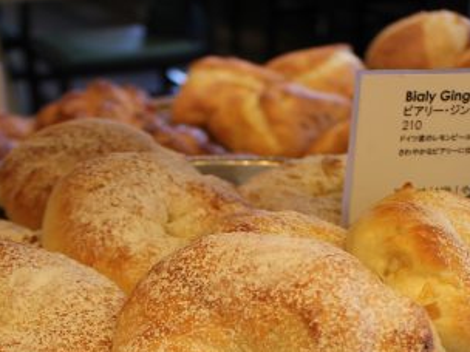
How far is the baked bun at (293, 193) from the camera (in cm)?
55.6
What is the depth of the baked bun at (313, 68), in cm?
90.1
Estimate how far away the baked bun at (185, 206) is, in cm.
48.7
